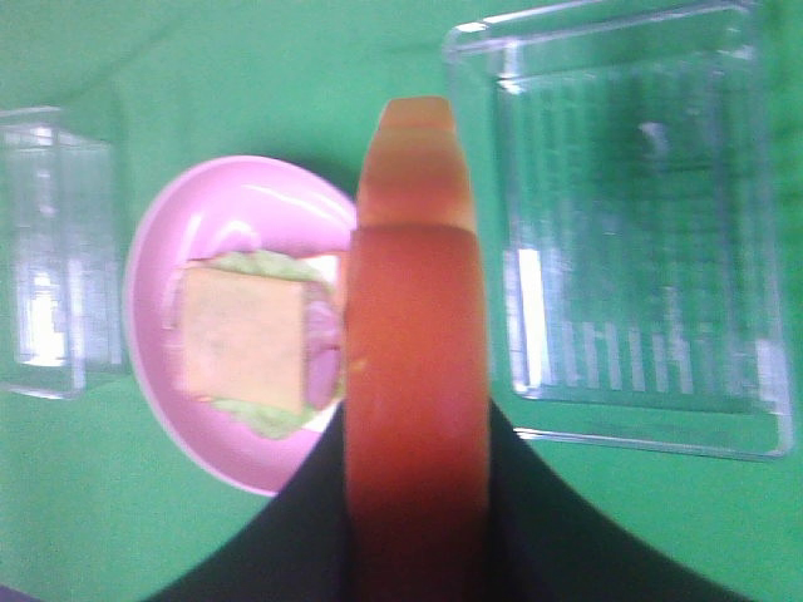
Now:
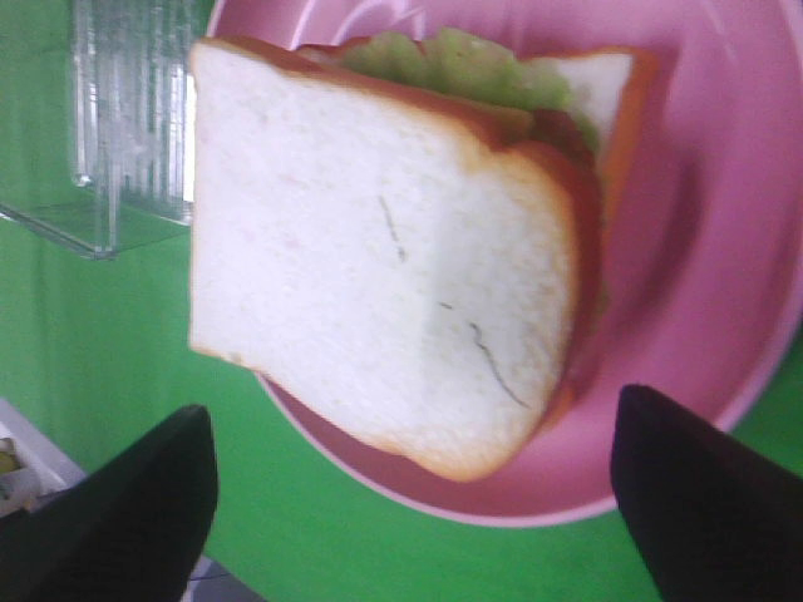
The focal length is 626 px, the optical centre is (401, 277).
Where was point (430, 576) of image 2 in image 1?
hidden
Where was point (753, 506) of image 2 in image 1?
on the gripper
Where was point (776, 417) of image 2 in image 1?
hidden
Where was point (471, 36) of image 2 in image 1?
[270, 252]
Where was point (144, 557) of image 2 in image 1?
on the gripper
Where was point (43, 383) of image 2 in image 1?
out of view
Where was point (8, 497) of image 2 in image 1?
out of view
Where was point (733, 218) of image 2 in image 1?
hidden
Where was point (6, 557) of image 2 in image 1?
on the gripper
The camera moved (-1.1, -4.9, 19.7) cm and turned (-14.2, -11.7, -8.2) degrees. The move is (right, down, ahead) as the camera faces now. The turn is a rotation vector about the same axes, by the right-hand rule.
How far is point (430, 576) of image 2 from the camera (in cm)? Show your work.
In image 1: hidden, so can't triangulate
Depth ≈ 25.5 cm
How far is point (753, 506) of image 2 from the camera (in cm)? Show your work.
In image 1: it moves with the camera, so can't triangulate
Depth ≈ 7.7 cm
